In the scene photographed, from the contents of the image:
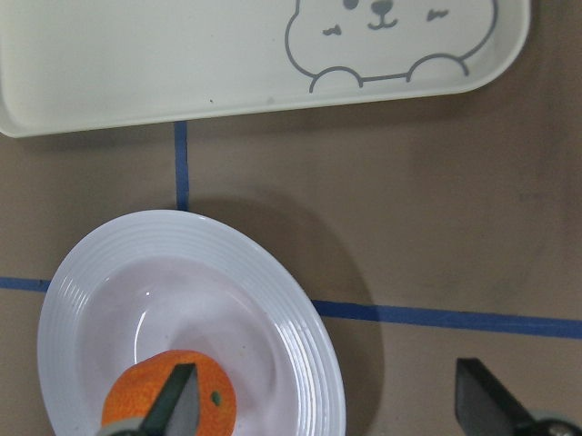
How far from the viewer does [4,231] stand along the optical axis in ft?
1.159

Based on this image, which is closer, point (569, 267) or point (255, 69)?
point (569, 267)

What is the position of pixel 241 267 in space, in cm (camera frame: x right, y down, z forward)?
(-3.0, 2.9, 24.4)

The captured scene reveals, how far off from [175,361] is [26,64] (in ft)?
0.843

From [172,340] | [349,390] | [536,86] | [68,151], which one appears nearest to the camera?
[536,86]

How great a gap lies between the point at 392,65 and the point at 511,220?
105 mm

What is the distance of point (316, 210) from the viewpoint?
257 millimetres

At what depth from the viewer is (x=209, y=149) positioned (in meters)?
0.279

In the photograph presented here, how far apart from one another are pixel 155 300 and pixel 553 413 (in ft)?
0.805

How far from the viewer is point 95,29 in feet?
0.987

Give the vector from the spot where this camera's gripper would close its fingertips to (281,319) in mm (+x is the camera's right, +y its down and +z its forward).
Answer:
(-18, 0, 79)

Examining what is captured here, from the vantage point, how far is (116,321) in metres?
0.297

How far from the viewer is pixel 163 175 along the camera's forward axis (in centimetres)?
29.3

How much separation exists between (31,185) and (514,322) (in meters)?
0.355

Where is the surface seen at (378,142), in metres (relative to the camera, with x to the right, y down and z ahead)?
(0.049, -0.043, 0.241)

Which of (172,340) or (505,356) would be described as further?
(172,340)

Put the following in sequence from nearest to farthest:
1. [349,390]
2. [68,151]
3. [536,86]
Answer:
[536,86], [349,390], [68,151]

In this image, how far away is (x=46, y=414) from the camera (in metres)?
0.355

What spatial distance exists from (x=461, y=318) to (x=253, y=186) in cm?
14.5

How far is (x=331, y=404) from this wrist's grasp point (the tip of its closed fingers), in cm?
8.8

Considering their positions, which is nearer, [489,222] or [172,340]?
[489,222]

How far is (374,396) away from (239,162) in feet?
0.547

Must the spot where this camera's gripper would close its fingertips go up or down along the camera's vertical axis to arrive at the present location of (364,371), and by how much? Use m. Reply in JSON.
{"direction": "down", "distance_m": 0.035}

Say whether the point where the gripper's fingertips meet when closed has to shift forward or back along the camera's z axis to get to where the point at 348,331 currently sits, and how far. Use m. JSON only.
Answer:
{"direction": "forward", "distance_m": 0.096}

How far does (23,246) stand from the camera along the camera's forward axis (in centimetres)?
34.7

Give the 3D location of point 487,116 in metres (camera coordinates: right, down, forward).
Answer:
(0.102, -0.053, 0.221)

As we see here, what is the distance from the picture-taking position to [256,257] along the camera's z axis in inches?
9.35
